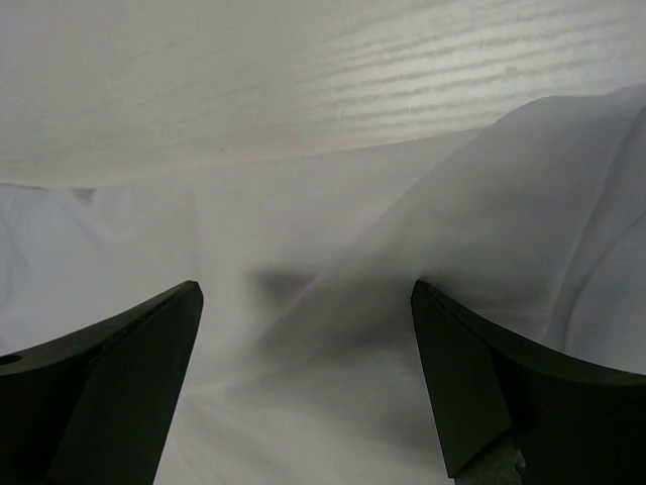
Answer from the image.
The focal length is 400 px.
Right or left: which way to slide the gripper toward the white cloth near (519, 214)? right
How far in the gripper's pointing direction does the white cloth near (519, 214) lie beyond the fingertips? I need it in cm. 0.9
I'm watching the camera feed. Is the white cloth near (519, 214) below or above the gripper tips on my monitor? above
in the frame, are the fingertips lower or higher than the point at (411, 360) higher
